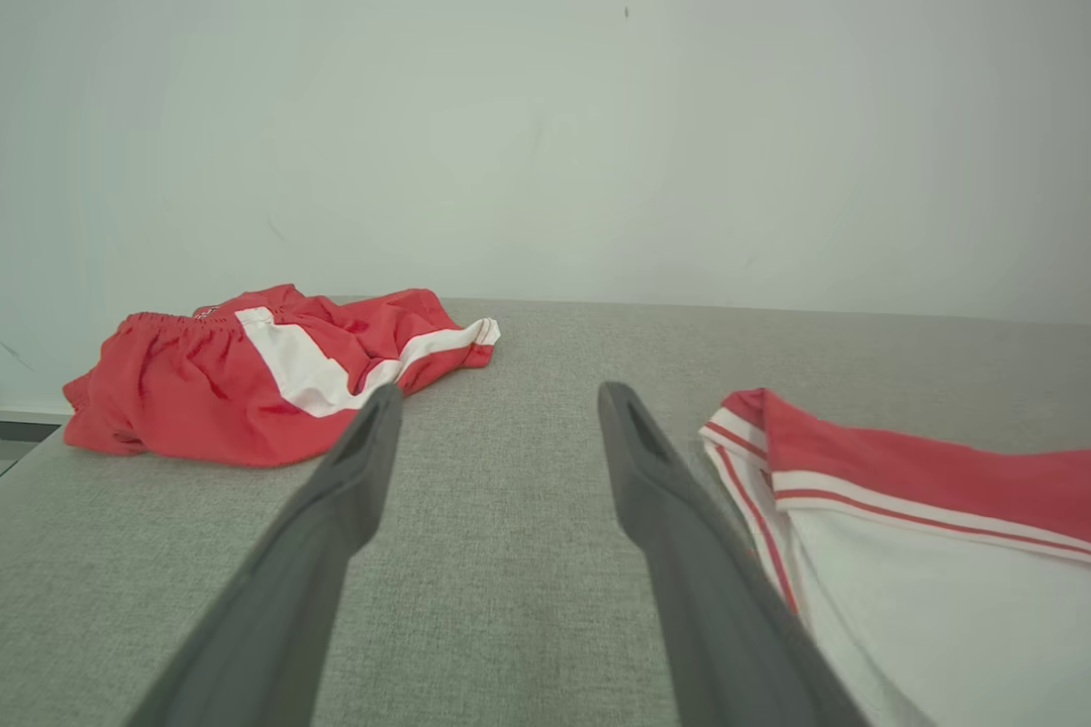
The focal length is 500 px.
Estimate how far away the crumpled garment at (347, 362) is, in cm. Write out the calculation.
True span: about 26.3 cm
Edges: (73, 416), (501, 332)
Apparent span = sqrt((501 - 73)^2 + (416 - 332)^2) = 436 px
Distance from the camera = focal length * true span / apparent span = 500 * 26.3 / 436 = 30.2 cm
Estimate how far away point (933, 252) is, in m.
0.570
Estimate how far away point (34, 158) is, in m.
0.575
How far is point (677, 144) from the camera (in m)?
0.534
